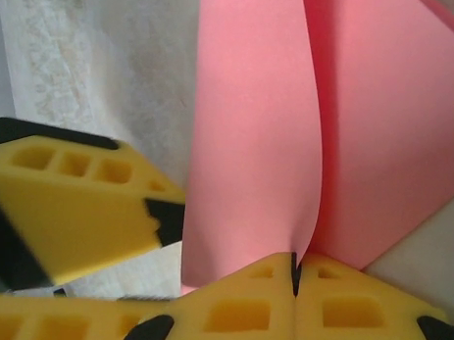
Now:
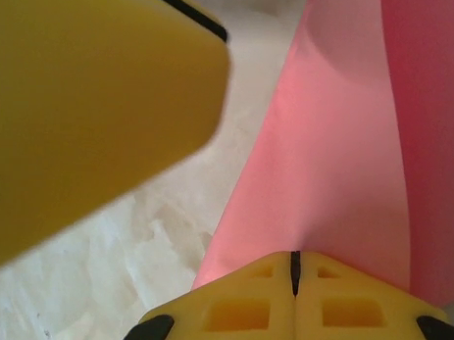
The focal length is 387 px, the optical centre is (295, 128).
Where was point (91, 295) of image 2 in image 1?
hidden
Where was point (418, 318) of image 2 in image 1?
on the gripper
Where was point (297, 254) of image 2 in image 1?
on the gripper
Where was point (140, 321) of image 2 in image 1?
on the gripper
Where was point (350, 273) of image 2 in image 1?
on the gripper
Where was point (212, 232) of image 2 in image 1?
hidden
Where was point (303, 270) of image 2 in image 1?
on the gripper
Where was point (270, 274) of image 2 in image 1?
on the gripper
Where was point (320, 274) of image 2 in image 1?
on the gripper
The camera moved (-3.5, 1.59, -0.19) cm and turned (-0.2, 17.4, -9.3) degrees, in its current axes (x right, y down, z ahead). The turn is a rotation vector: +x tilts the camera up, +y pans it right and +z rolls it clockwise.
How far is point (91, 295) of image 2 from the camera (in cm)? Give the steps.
Match in image 1: hidden, so can't triangulate
Estimated depth ≈ 15.1 cm
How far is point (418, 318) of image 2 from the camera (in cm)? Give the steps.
Match in image 1: it moves with the camera, so can't triangulate
Estimated depth ≈ 6.2 cm
